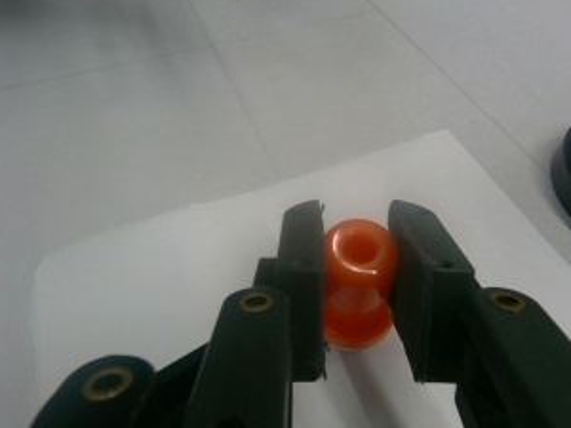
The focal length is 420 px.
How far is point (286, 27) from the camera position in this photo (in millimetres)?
211

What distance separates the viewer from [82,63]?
0.645ft

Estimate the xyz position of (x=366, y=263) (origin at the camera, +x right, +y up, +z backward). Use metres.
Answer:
(0.016, -0.010, -0.081)

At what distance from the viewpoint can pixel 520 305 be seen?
61 mm

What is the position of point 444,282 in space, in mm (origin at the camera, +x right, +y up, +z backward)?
(26, -11, -65)

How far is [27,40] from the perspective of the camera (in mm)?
210

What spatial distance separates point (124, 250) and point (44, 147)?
0.063m

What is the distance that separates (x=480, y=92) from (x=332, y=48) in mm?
72

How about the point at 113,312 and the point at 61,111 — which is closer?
the point at 113,312

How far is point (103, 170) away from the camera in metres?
0.156

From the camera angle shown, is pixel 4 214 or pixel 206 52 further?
pixel 206 52

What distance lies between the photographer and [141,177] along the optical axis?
153mm

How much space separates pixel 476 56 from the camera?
0.191 m

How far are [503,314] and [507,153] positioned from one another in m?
0.114

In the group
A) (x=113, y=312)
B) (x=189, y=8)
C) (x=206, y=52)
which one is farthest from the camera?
(x=189, y=8)

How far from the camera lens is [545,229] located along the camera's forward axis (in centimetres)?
13.0
